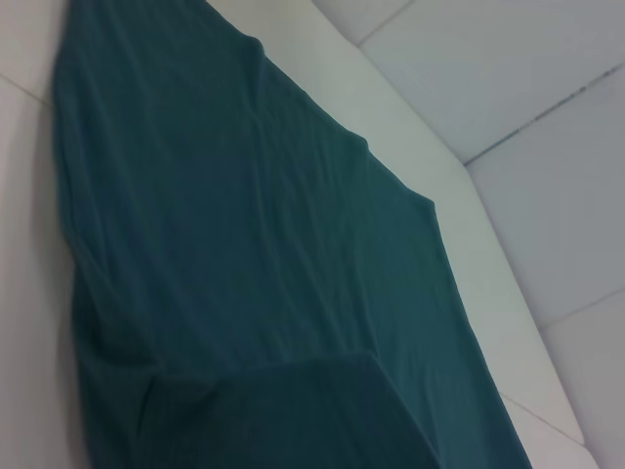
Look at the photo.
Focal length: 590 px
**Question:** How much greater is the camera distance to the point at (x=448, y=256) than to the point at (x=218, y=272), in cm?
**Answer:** The point at (x=448, y=256) sits 42.3 cm further back.

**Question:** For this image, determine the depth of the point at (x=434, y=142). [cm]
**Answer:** Its depth is about 108.7 cm.

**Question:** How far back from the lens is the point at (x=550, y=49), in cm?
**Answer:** About 103.7 cm from the camera.

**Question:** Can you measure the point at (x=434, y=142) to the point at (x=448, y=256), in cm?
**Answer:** I'd say 37.3 cm.

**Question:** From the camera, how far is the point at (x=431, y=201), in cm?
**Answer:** The point at (x=431, y=201) sits about 78.6 cm away.

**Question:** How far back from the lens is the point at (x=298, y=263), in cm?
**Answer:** Estimated at 43.7 cm.

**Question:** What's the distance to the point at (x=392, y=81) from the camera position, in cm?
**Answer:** It's roughly 102.9 cm from the lens.

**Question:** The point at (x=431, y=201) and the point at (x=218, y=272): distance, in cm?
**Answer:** The distance is about 49.0 cm.

